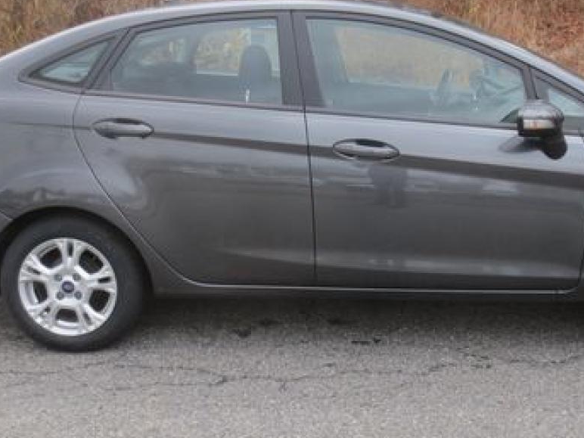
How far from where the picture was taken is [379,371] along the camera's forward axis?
140 inches

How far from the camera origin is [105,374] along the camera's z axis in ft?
11.9

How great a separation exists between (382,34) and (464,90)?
0.48 metres

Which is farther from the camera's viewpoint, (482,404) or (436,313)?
(436,313)

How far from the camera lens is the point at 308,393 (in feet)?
11.1

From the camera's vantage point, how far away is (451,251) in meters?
3.53

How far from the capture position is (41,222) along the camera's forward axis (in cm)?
379

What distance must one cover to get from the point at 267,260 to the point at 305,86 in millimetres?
825

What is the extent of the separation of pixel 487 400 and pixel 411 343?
62cm

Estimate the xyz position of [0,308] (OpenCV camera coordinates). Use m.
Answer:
(-1.58, 0.48, 4.47)

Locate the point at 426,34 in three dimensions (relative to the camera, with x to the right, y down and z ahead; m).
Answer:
(0.63, -0.87, 3.60)

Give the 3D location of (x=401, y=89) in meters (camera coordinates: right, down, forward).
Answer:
(0.51, -0.61, 3.62)

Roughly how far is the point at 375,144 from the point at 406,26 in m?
0.62

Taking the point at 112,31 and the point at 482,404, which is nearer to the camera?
the point at 482,404

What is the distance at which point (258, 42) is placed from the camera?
3.70 metres

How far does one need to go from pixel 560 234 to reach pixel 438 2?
9776 mm

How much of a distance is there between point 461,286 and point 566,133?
847 mm

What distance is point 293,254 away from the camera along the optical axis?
11.9 feet

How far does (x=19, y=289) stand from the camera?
3831mm

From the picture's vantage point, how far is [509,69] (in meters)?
3.52
